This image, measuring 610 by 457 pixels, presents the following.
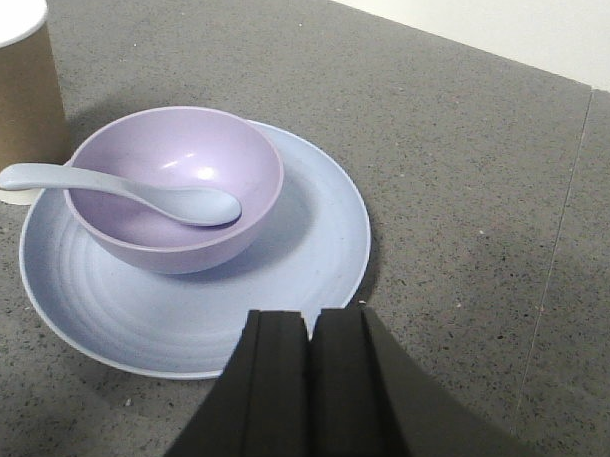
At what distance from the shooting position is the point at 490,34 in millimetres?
579

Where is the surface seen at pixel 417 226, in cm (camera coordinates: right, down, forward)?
(8.7, -0.2, 38.4)

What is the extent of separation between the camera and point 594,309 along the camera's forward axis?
34.9 centimetres

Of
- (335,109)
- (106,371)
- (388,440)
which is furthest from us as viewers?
(335,109)

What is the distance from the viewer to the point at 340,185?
37.3cm

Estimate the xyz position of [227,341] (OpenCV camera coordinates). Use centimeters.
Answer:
(-4.5, 6.6, 29.6)

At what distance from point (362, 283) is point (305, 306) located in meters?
0.049

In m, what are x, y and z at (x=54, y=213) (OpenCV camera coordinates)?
(-0.166, -0.010, 0.334)

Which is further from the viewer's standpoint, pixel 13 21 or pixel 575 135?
pixel 575 135

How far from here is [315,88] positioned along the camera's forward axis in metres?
0.502

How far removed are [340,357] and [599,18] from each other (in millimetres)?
567

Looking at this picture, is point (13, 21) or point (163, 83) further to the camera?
point (163, 83)

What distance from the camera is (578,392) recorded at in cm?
30.6

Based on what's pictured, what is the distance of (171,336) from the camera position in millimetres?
295

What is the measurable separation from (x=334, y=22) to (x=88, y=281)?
1.456ft

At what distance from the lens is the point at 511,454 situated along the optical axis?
67 millimetres

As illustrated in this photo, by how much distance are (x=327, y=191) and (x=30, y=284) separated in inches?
8.03

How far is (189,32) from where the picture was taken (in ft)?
1.820

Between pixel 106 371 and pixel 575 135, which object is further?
pixel 575 135

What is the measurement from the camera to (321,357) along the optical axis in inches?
4.01

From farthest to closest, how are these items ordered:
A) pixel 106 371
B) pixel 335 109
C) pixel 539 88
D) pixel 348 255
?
pixel 539 88
pixel 335 109
pixel 348 255
pixel 106 371

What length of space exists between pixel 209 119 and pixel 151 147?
0.152ft

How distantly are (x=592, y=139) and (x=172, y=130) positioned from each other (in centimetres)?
39.9
